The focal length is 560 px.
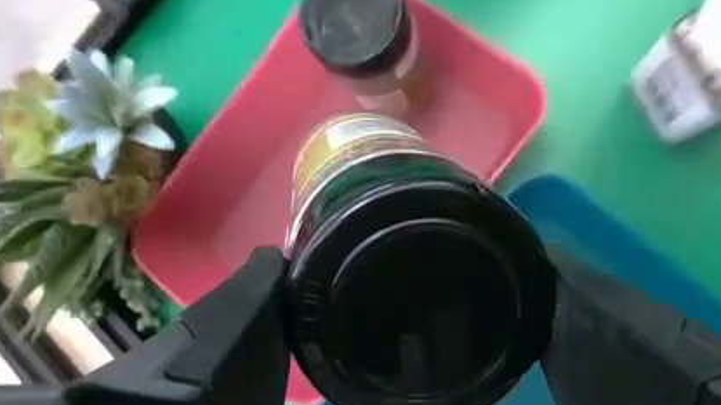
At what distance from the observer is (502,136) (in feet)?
1.01

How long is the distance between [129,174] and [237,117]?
0.06m

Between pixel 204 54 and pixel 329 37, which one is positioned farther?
pixel 204 54

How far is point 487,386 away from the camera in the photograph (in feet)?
0.30

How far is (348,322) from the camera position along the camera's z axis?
8.7cm

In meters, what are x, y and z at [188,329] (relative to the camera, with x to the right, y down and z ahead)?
(-0.022, 0.016, 0.071)

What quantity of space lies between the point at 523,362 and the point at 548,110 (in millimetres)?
246

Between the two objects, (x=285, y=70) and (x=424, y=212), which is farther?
(x=285, y=70)

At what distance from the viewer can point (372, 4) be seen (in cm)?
22.1

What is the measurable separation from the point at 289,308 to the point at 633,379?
0.158ft

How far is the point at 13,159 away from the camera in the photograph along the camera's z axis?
27.8 centimetres

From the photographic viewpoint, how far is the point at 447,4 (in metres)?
0.33

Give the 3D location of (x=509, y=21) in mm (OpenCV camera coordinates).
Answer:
(86, -104, 318)

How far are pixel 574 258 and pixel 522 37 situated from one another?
24.9 cm

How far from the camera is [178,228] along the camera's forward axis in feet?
1.01

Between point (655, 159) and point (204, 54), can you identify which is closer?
point (655, 159)

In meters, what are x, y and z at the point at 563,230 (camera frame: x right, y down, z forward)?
(0.099, 0.013, 0.275)

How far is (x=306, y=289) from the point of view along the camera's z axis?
8.6 centimetres

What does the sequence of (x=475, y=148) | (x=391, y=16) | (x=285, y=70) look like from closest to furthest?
(x=391, y=16) < (x=285, y=70) < (x=475, y=148)

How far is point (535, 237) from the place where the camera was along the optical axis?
0.09 meters

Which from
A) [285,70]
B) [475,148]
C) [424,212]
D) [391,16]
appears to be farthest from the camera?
[475,148]

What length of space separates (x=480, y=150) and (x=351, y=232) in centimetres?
23.9

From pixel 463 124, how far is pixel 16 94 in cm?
23.6
